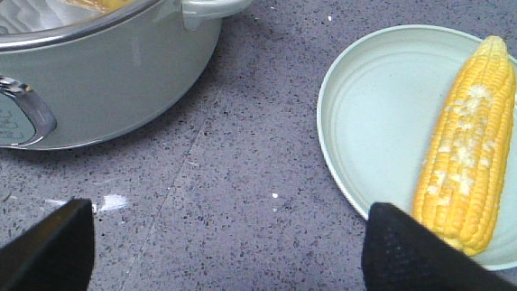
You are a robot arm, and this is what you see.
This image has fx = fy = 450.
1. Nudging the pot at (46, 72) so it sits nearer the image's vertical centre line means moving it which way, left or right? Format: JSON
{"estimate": "right"}
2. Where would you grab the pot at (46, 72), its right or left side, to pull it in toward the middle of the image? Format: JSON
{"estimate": "right"}
